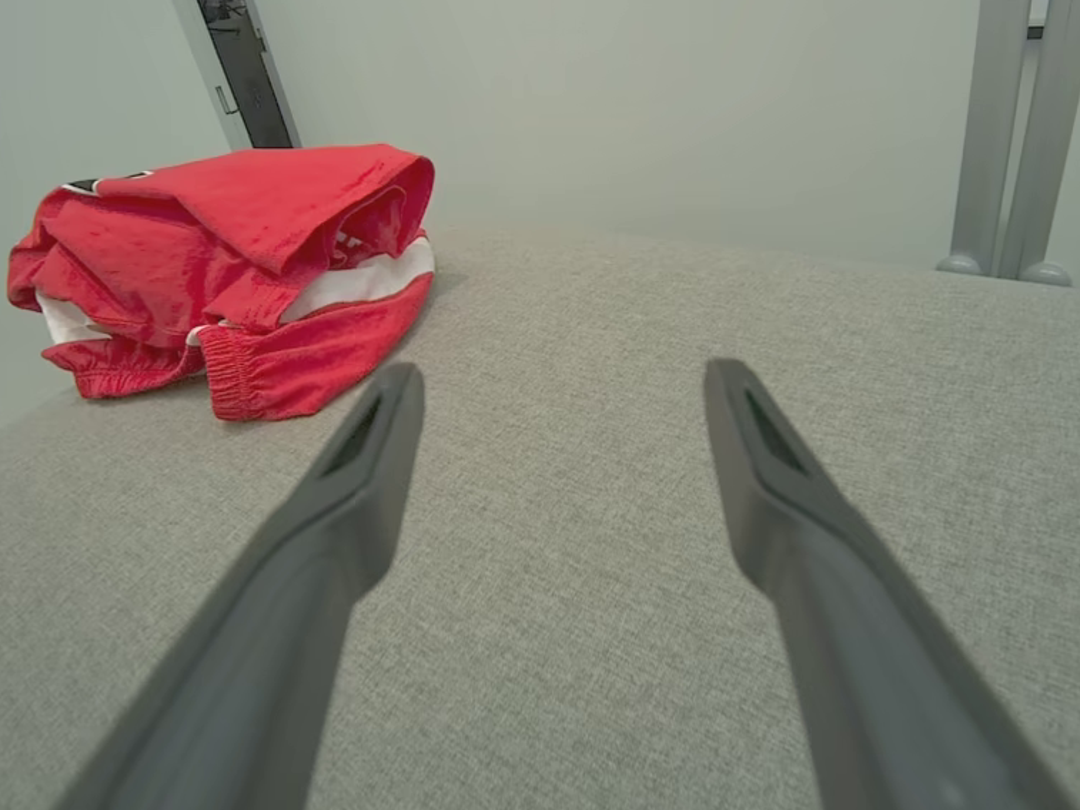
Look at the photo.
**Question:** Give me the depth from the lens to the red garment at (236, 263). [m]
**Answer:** 0.383 metres.

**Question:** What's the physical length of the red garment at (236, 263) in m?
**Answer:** 0.264 metres.

